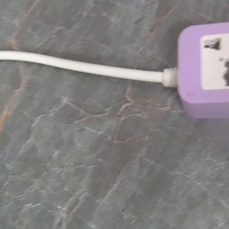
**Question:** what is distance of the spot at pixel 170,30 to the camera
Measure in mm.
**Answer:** 204

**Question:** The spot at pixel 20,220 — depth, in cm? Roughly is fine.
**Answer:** 21

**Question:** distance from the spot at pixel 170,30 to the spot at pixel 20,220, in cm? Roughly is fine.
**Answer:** 17

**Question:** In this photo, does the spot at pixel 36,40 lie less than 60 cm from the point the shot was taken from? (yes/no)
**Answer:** Yes

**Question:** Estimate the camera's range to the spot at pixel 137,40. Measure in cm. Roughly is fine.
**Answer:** 21

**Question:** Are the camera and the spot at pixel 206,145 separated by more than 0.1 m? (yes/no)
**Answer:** Yes

